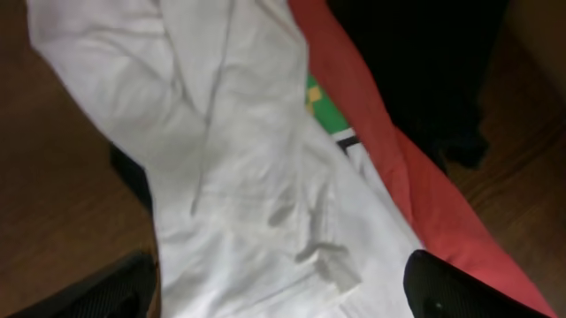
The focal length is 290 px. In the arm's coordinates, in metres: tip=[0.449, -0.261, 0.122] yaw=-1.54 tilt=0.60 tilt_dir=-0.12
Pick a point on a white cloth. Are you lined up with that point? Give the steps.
White cloth: at (287, 243)
Going straight down, the gripper lands at: (265, 234)
Error right in the picture ≈ 0.014 m
Error up in the picture ≈ -0.006 m
Picture right, in the arm's axes = (cos(yaw), sin(yaw)) = (cos(-1.54), sin(-1.54)) = (0.031, -1.000)
Picture up, in the arm's axes = (-sin(yaw), cos(yaw)) = (1.000, 0.031)
Move = error right * picture right + error up * picture up = 0.014 * (0.031, -1.000) + (-0.006) * (1.000, 0.031) = (-0.006, -0.014) m
Goal = tip + move = (0.449, -0.261) + (-0.006, -0.014) = (0.443, -0.275) m
Length of the move = sqrt((-0.006)^2 + (-0.014)^2) = 0.015 m
Lined up (within 0.02 m)? 0.015 < 0.02, so yes
